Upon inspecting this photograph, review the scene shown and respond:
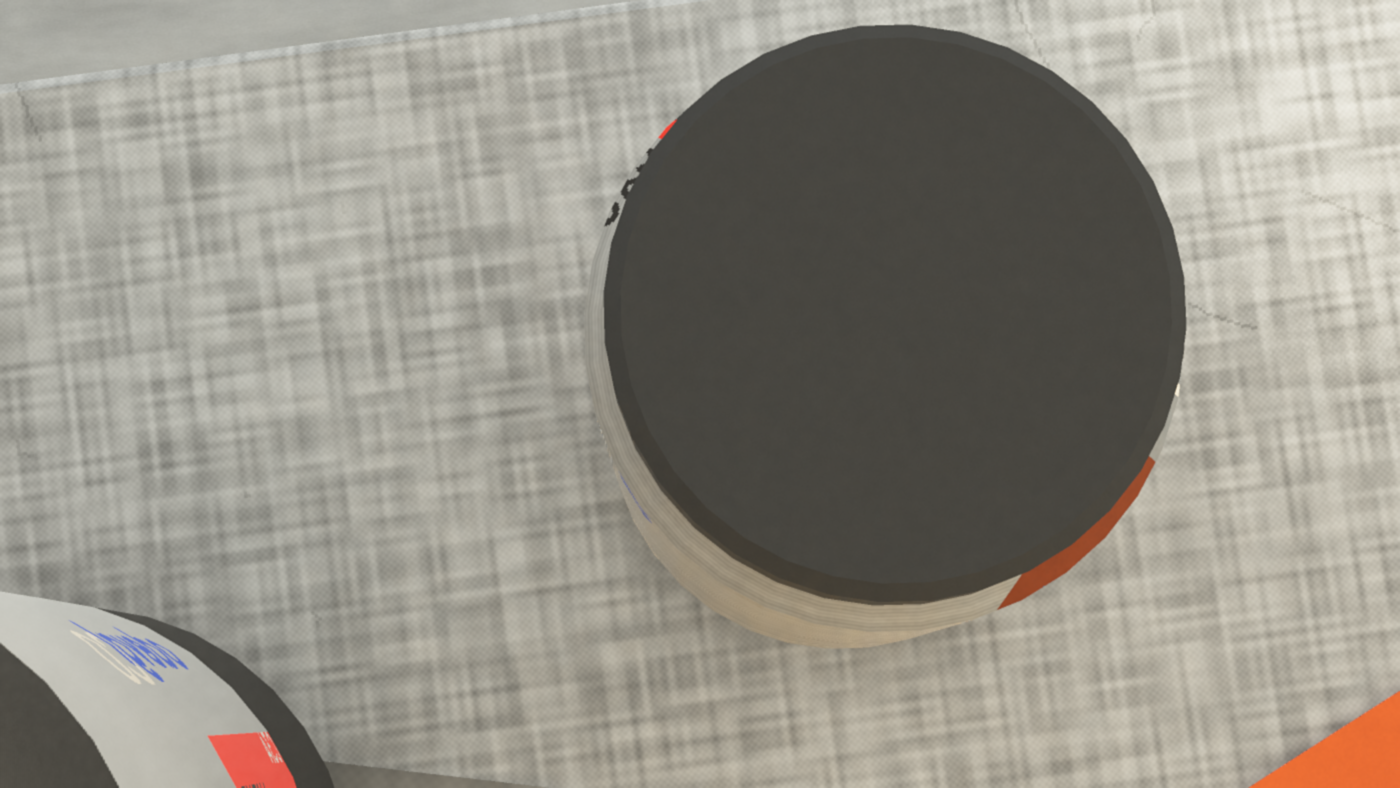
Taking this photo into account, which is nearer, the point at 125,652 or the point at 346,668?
the point at 125,652

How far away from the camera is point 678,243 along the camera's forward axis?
0.317 m

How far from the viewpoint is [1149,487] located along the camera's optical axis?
1.451ft

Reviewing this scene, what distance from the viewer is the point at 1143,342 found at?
316 mm

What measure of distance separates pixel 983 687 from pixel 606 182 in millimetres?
99

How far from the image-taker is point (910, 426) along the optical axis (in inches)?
12.38

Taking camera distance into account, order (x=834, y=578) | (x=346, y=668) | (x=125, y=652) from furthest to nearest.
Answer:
(x=346, y=668) > (x=125, y=652) > (x=834, y=578)

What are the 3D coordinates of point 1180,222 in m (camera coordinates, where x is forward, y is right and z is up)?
(0.447, 0.076, 0.027)

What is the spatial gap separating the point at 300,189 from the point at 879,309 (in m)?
0.157

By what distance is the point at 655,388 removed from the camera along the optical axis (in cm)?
31.5

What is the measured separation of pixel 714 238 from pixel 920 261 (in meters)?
0.023

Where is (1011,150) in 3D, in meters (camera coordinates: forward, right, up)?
(0.318, 0.035, 0.028)

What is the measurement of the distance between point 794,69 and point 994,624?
0.478ft

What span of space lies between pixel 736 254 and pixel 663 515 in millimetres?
35

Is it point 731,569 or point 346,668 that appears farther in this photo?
point 346,668

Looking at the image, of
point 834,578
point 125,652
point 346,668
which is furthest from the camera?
point 346,668

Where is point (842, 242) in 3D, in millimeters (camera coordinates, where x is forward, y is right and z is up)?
(317, 16, 17)

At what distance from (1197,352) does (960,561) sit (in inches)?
5.63

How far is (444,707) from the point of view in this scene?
43.8 centimetres

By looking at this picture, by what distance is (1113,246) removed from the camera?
0.317 meters

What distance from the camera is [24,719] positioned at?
262mm

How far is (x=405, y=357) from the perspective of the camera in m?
0.444

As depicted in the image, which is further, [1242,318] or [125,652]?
[1242,318]
